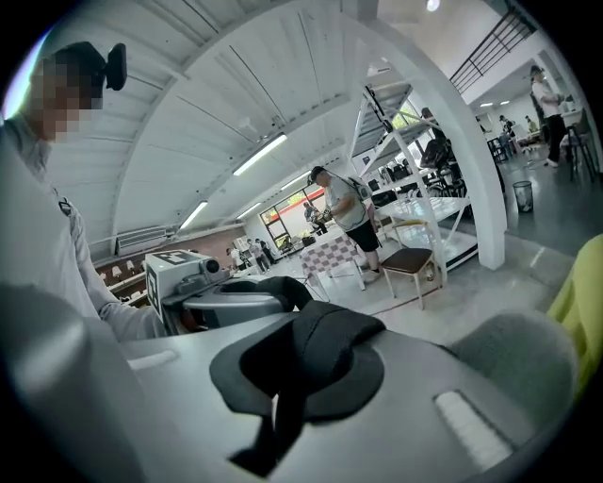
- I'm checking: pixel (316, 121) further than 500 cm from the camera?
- No.
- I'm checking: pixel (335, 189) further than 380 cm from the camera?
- No.
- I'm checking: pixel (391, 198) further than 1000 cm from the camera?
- No.
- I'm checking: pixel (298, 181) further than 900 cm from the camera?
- No.
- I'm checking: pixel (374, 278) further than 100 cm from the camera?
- Yes.
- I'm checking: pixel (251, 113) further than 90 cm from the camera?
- Yes.
